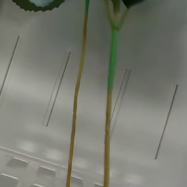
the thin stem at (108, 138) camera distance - 25.3 cm
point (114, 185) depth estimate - 24.5 cm
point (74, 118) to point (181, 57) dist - 11.8 cm
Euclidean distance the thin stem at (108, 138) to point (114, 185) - 4.3 cm
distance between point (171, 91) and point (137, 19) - 7.6 cm
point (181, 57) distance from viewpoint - 26.1 cm
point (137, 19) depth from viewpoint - 25.8 cm
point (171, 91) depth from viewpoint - 26.0 cm
